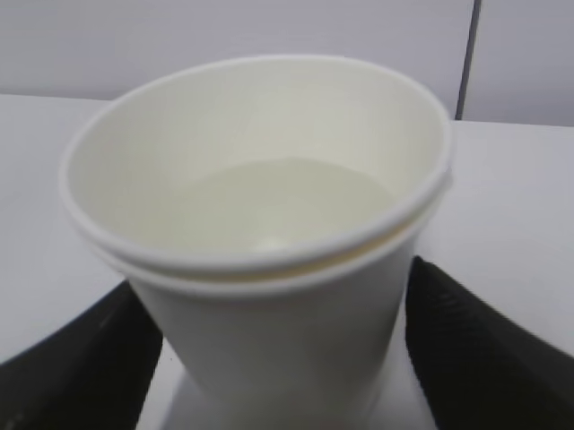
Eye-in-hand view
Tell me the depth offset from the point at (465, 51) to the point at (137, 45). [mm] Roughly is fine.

57 mm more distance.

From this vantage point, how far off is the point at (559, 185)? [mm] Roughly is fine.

Roughly 197 mm.

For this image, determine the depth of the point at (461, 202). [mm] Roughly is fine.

It's roughly 195 mm from the lens.

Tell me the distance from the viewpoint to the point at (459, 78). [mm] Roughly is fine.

The camera is 245 mm from the point at (459, 78).

